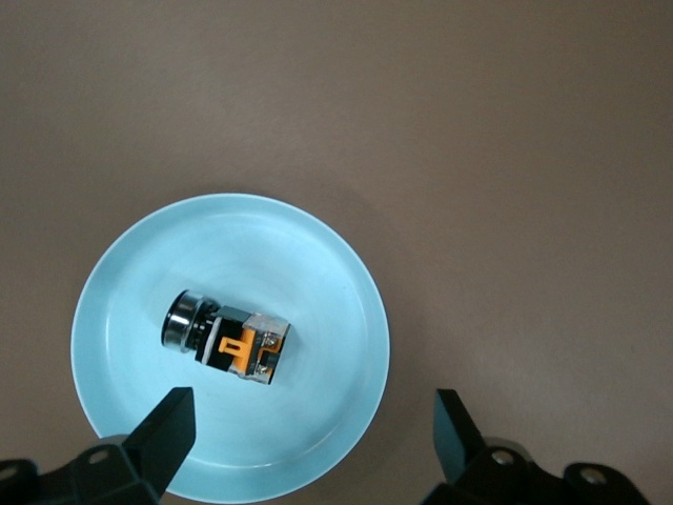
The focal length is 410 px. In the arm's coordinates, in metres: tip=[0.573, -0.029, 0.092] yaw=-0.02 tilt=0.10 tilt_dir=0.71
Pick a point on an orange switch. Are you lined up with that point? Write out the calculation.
Orange switch: at (226, 342)
Spot straight below the gripper: (312, 352)
Error right in the picture ≈ -0.047 m
Error up in the picture ≈ 0.015 m
Picture right, in the arm's axes = (cos(yaw), sin(yaw)) = (cos(-0.02), sin(-0.02)) = (1.000, -0.020)
Picture up, in the arm's axes = (-sin(yaw), cos(yaw)) = (0.020, 1.000)
Move = error right × picture right + error up × picture up = -0.047 × (1.000, -0.020) + 0.015 × (0.020, 1.000) = (-0.047, 0.016) m
Goal = tip + move = (0.573, -0.029) + (-0.047, 0.016) = (0.526, -0.013) m
Distance to move = √((-0.047)² + 0.016²) = 0.050 m
Lined up (within 0.02 m)? 0.050 ≥ 0.02, so no
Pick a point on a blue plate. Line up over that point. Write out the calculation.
Blue plate: at (264, 254)
Spot straight below the gripper: (312, 352)
Error right in the picture ≈ -0.028 m
Error up in the picture ≈ 0.063 m
Picture right, in the arm's axes = (cos(yaw), sin(yaw)) = (cos(-0.02), sin(-0.02)) = (1.000, -0.020)
Picture up, in the arm's axes = (-sin(yaw), cos(yaw)) = (0.020, 1.000)
Move = error right × picture right + error up × picture up = -0.028 × (1.000, -0.020) + 0.063 × (0.020, 1.000) = (-0.027, 0.064) m
Goal = tip + move = (0.573, -0.029) + (-0.027, 0.064) = (0.546, 0.035) m
Distance to move = √((-0.027)² + 0.064²) = 0.069 m
Lined up before the move (within 0.02 m)? 0.069 ≥ 0.02, so no
